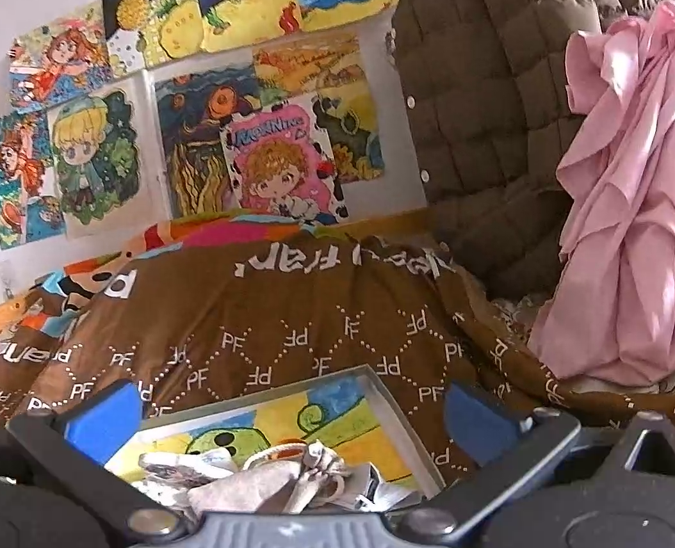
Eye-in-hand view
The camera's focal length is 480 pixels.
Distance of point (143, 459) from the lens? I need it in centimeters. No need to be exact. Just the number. 39
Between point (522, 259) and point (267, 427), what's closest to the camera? point (267, 427)
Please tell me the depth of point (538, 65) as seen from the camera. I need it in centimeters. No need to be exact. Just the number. 57
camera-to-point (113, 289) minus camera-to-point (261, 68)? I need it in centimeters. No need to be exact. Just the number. -32
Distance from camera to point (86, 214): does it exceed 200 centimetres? no
